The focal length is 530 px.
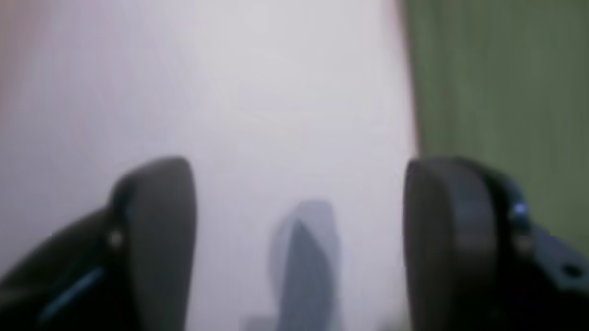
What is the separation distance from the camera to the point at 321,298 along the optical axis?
17.7 centimetres

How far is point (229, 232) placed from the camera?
18.3 centimetres

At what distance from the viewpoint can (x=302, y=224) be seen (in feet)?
0.587

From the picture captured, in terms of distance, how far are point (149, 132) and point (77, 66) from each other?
3.6cm

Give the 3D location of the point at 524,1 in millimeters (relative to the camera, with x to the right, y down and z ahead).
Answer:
(74, -52, 173)

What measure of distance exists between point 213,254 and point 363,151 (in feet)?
0.205

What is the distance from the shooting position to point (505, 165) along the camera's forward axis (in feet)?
0.560

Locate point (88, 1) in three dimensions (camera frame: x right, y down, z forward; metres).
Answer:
(-0.072, -0.057, 0.194)

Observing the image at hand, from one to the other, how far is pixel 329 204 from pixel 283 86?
0.043 metres

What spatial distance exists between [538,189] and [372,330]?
2.82 inches

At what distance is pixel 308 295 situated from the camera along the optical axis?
17.8cm

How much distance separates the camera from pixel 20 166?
0.196 meters

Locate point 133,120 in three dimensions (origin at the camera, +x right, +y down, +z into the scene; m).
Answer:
(-0.056, -0.015, 0.190)

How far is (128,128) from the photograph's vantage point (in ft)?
0.624

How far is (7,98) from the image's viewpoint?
7.78 inches

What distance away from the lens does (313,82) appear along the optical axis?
0.181m

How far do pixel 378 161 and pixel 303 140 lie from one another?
26 mm

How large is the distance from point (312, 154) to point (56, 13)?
0.342ft
